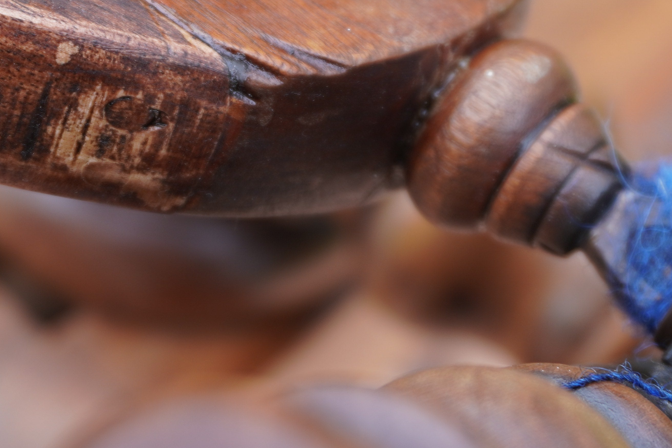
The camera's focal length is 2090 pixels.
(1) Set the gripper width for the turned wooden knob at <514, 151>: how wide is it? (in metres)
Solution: 0.024 m.
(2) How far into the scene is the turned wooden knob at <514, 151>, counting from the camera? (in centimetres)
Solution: 26.2 cm.
